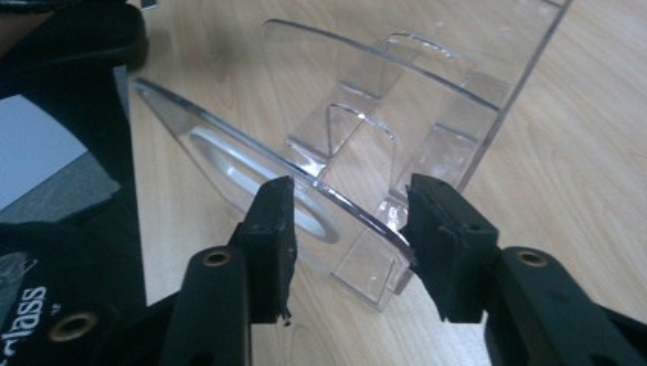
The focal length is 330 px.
Question: In three-dimensional space, how far apart are the box located at column 397, row 92 and the surface at column 473, row 244?
A) 26 cm B) 45 cm
Answer: A)

Question: In three-dimensional space, how far apart are the surface at column 370, row 316 and the surface at column 290, row 109?
A) 31 cm B) 12 cm C) 20 cm D) 51 cm
Answer: C)

Question: In three-dimensional space, how far apart are the surface at column 447, row 72 and the surface at column 22, row 107?
A) 113 cm B) 71 cm
Answer: A)

